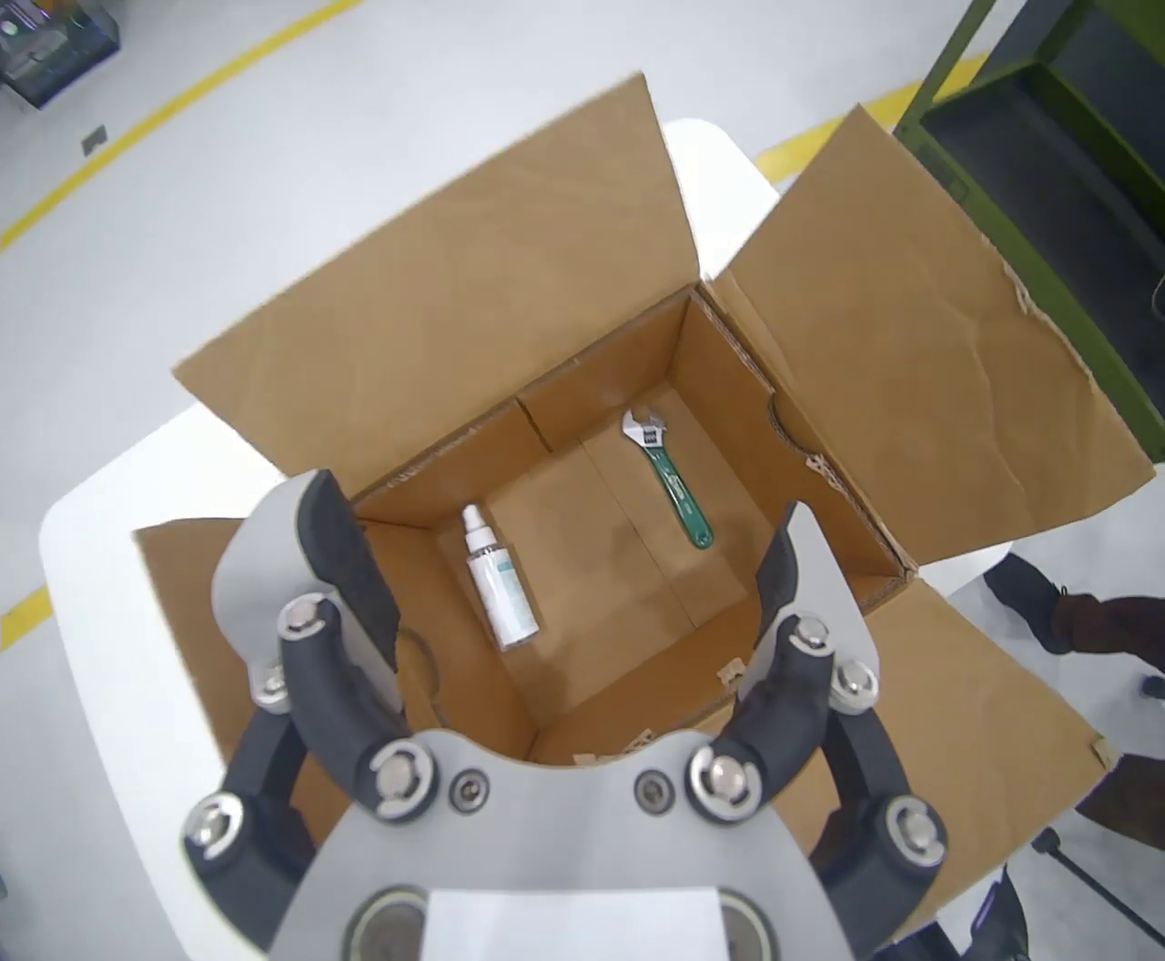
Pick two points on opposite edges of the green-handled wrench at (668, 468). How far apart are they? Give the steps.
Physical size ~ 14.5 cm
Edges: (635, 415), (713, 541)
Size in pixels = sqrt((713 - 635)**2 + (541 - 415)**2) = 148 px
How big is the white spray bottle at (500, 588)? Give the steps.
Physical size ~ 13.6 cm
Edges: (469, 505), (521, 642)
Size in pixels = sqrt((521 - 469)**2 + (642 - 505)**2) = 147 px
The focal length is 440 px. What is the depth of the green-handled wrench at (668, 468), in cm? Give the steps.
Distance = focal length * physical size / size in pixels = 440 * 14.5 / 148 = 43.1 cm
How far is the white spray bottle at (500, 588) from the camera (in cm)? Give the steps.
Distance = focal length * physical size / size in pixels = 440 * 13.6 / 147 = 40.7 cm
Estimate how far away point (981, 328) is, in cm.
19.4
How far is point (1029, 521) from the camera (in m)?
0.20
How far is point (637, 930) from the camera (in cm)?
4.4
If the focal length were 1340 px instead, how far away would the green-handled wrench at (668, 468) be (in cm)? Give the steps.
Distance = focal length * physical size / size in pixels = 1340 * 14.5 / 148 = 131.3 cm
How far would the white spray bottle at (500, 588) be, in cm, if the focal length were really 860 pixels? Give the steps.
Distance = focal length * physical size / size in pixels = 860 * 13.6 / 147 = 79.6 cm
